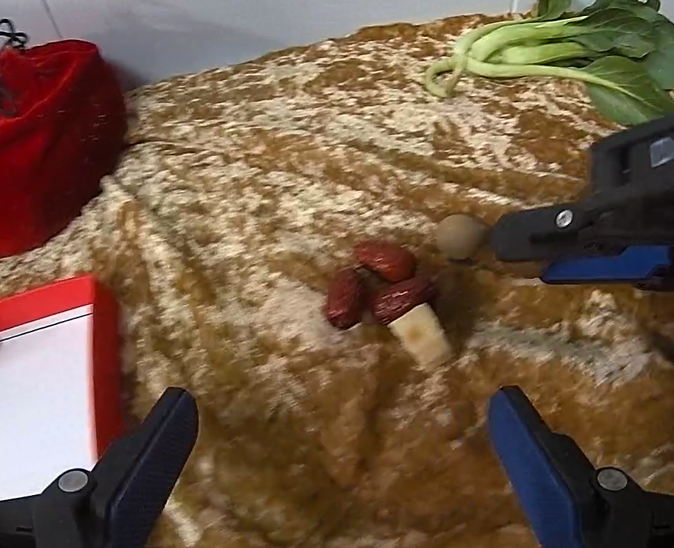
Give the pixel coordinates of a red tray.
(x=103, y=348)

What's the camera's distance to point (x=599, y=97) (mm)?
250 millimeters.

What's the depth of point (x=110, y=507) in this frame (mm)?
63 millimeters.

